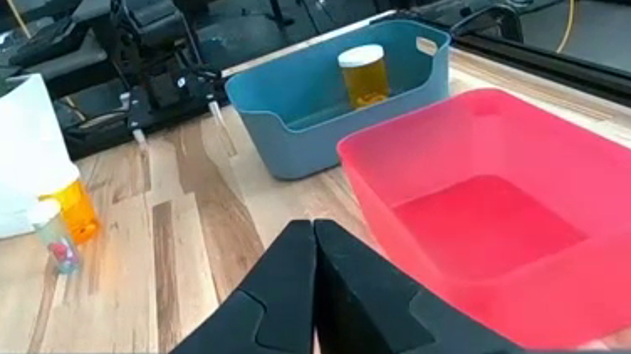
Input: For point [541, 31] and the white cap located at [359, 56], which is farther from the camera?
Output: point [541, 31]
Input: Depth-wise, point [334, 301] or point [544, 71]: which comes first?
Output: point [334, 301]
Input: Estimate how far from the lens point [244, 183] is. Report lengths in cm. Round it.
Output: 53
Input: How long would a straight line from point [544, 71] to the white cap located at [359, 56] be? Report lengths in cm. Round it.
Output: 19
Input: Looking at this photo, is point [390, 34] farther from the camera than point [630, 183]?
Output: Yep.
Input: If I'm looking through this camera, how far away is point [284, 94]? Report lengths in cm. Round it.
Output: 60
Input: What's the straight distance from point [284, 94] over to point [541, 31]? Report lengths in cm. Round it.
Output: 291
